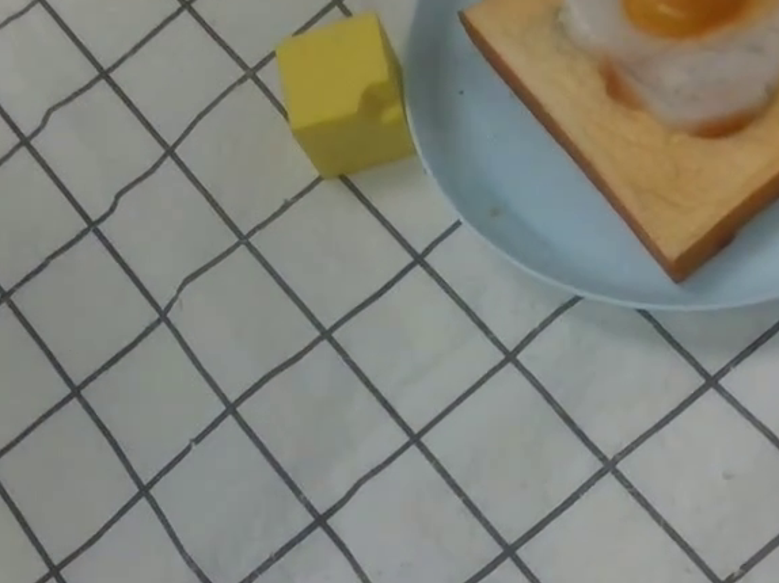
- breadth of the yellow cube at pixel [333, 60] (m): 0.037
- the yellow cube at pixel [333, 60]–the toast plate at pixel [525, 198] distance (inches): 3.0
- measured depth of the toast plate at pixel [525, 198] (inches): 15.7
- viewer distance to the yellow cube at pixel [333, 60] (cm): 39.3
